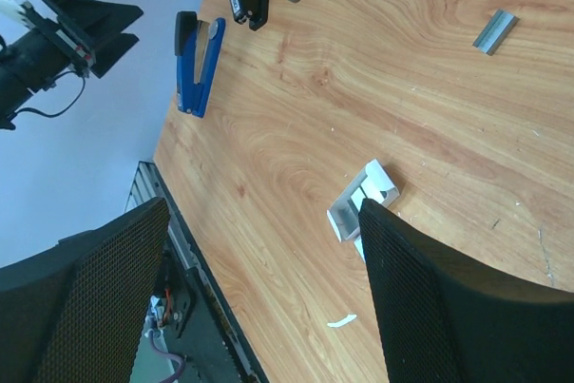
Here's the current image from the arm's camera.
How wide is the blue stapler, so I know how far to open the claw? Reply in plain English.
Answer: 0.057 metres, roughly.
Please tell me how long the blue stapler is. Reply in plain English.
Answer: Roughly 0.137 metres at its longest.
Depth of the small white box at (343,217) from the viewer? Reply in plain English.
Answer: Somewhere near 0.323 metres.
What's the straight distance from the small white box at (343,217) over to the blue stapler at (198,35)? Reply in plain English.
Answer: 0.402 metres or so.
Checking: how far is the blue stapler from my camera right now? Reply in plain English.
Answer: The camera is 0.608 metres from the blue stapler.
